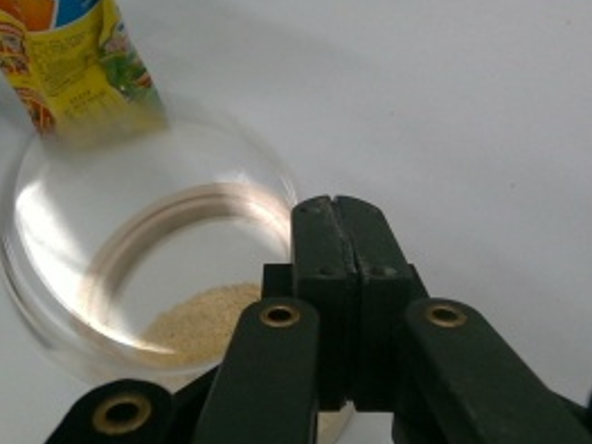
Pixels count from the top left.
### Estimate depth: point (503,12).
About 13.5in.

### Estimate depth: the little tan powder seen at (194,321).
About 7.9in.

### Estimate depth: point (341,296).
About 3.1in.

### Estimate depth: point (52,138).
About 13.6in.

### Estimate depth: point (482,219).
About 9.7in.

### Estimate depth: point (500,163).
About 10.4in.

